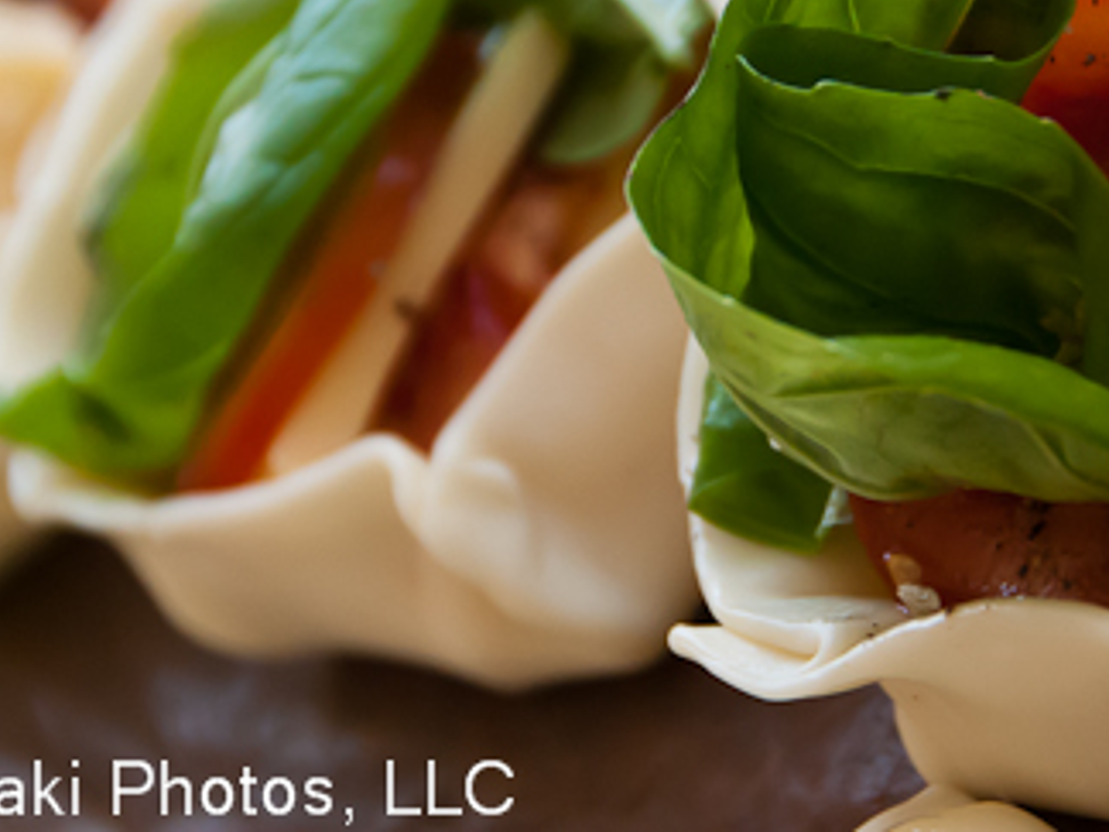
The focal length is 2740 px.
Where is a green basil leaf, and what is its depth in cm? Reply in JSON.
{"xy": [337, 77], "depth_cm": 24.8}
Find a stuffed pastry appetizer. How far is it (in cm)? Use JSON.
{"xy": [402, 203], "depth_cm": 25.9}
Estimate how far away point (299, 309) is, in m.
0.259
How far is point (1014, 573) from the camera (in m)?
0.199
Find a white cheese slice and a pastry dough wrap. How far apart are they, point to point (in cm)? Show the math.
White cheese slice: pixel (429, 241), depth ~ 25.6 cm
Pastry dough wrap: pixel (590, 347), depth ~ 24.4 cm
Offset in the image plane ~ 1.7 cm
Depth offset = 25.6 - 24.4 = 1.2 cm
Distance = sqrt(offset in the image plane**2 + depth offset**2) = sqrt(1.7**2 + 1.2**2) = 2.1 cm
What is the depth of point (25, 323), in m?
0.274
